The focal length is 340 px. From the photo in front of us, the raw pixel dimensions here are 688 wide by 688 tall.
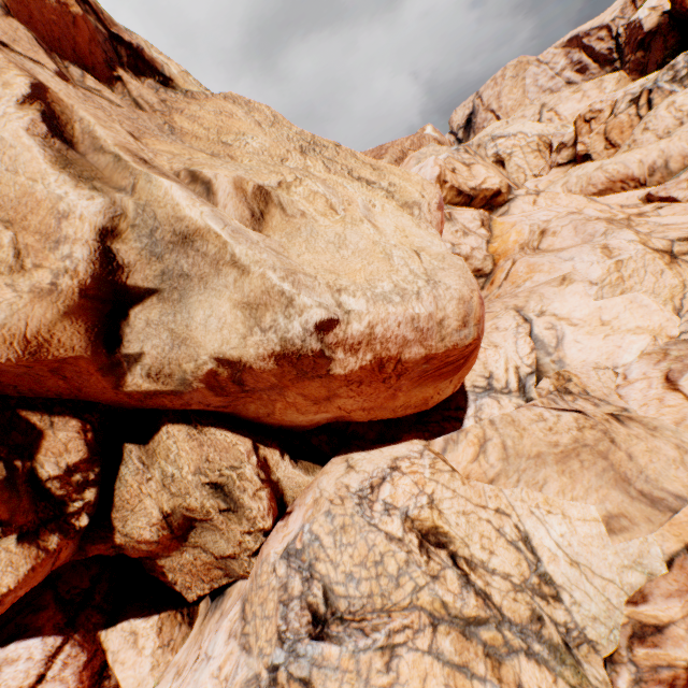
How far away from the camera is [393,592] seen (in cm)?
608

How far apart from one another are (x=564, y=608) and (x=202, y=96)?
19.6 meters

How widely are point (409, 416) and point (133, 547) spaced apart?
7.50m

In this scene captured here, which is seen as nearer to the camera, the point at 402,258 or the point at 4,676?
the point at 402,258

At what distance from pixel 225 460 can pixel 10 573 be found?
3.79 meters

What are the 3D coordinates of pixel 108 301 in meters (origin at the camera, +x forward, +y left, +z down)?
(5.83, 4.00, -0.72)

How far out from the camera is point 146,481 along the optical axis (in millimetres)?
7559

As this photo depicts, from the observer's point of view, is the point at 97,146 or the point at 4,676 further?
the point at 4,676

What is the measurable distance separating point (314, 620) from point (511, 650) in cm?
335

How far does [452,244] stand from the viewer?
1509 cm

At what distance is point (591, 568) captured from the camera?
6.92 metres

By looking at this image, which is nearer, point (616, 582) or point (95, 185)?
point (95, 185)

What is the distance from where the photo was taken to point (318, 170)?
10.6 metres

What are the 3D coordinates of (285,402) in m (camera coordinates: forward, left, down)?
(7.25, 1.23, 1.23)

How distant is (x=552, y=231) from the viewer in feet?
43.4

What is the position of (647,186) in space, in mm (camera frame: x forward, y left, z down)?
(15789, -13939, -7228)

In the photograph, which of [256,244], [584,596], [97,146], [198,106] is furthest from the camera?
[198,106]

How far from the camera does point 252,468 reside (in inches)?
309

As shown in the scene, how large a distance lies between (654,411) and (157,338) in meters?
11.1

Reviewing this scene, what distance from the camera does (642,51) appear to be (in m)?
60.7

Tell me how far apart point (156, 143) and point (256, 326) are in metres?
6.49

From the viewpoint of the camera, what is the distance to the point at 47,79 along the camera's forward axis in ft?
23.3

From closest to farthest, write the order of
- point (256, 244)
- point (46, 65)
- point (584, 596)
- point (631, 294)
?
point (256, 244)
point (584, 596)
point (46, 65)
point (631, 294)
